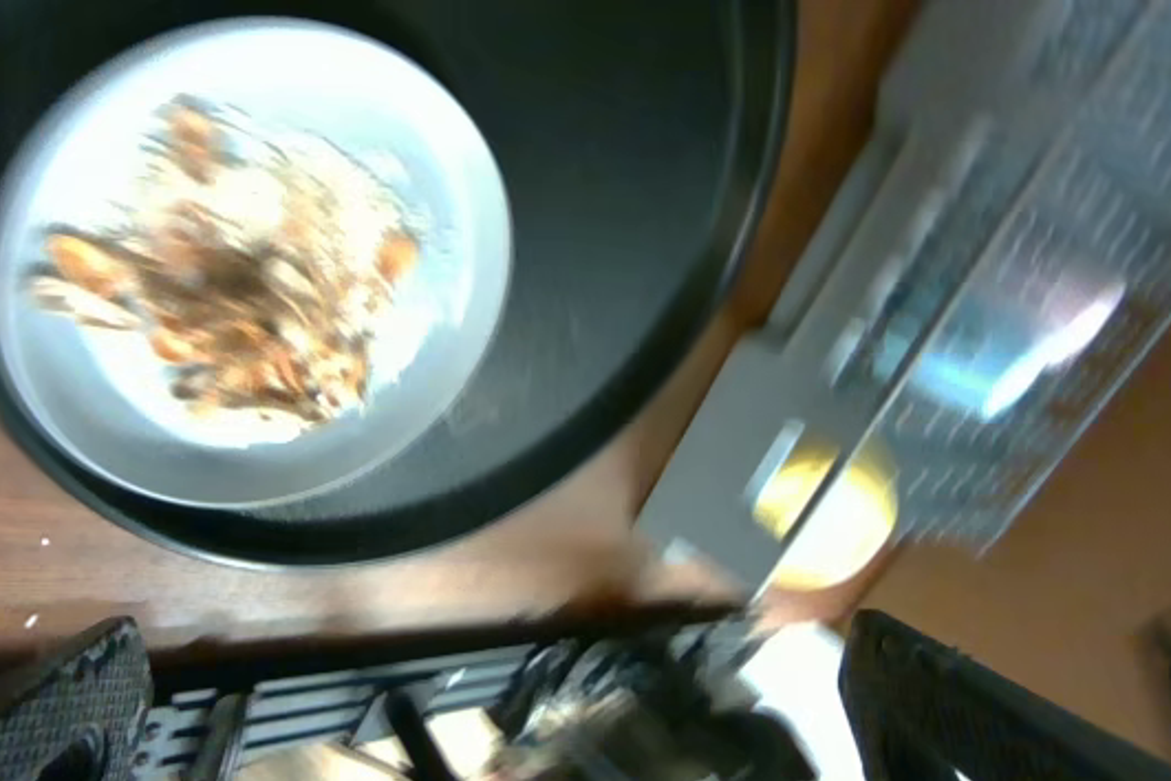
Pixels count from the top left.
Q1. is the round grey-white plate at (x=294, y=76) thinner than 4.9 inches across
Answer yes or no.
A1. No.

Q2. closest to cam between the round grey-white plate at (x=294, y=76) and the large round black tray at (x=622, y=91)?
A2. The round grey-white plate.

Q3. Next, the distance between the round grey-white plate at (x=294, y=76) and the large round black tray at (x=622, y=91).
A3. 15.2 centimeters.

